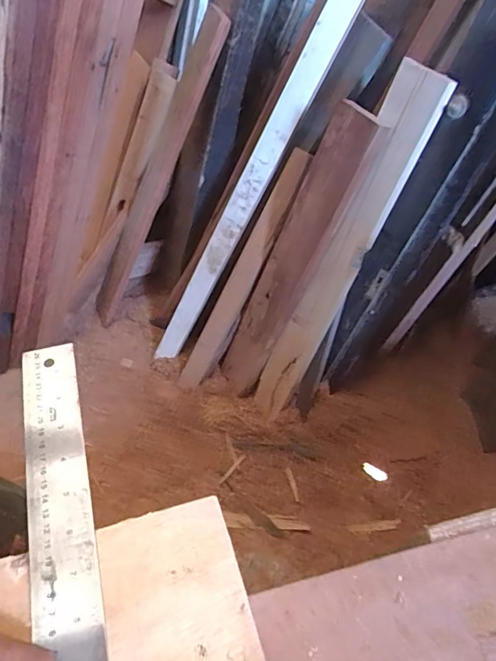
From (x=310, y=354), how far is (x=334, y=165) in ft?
1.451

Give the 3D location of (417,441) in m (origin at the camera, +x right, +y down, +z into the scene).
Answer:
(0.445, 0.292, 1.187)

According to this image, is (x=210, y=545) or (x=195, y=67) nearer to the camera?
(x=210, y=545)

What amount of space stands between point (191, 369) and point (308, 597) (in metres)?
0.930

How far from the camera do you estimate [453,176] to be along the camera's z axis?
0.818 meters

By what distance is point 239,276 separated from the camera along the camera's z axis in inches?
45.15

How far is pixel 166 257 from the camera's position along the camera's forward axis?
1467mm

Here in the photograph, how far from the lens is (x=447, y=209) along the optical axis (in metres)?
0.848

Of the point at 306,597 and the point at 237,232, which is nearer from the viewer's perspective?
the point at 306,597

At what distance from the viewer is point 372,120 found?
0.815m

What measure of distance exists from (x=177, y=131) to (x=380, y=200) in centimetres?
63.9

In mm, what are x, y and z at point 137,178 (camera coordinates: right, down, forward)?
(-340, -467, 1390)

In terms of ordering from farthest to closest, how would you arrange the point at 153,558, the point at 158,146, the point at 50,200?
the point at 158,146
the point at 50,200
the point at 153,558

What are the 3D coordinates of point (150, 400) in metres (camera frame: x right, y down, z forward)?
(-0.282, 0.201, 1.307)

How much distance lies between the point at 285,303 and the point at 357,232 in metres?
0.247

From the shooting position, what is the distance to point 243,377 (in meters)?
1.254

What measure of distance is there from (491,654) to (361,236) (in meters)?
0.711

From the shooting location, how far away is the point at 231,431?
1224 millimetres

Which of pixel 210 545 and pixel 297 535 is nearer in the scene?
pixel 210 545

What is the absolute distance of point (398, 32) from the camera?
0.917 meters

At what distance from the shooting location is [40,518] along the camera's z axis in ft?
0.980

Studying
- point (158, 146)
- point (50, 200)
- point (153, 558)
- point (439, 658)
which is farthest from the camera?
point (158, 146)

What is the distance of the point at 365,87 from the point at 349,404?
749 millimetres
